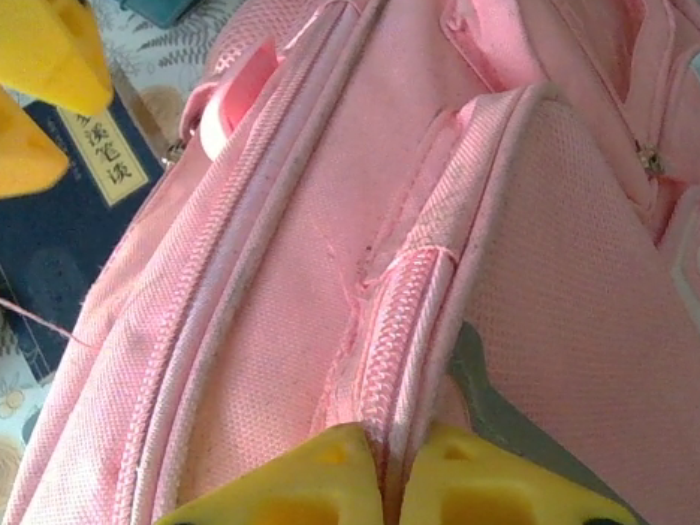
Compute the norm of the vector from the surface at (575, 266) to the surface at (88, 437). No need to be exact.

11 cm

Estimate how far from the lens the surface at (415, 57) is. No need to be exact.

16 cm

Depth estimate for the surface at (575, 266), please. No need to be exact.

14 cm

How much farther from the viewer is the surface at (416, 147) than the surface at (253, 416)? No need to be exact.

3 cm

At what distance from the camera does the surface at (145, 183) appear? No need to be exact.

39 cm

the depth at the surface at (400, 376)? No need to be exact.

9 cm

